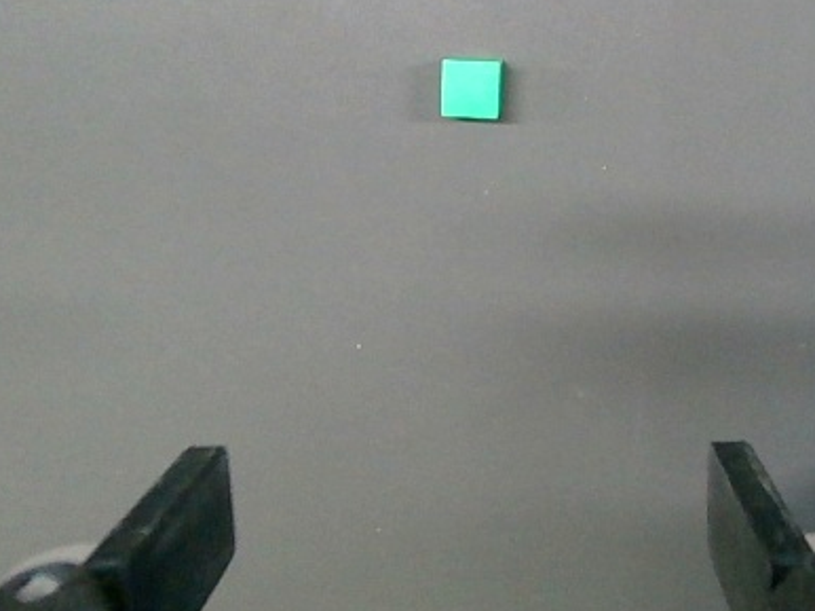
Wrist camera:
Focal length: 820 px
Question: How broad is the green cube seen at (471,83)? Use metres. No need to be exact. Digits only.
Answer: 0.04

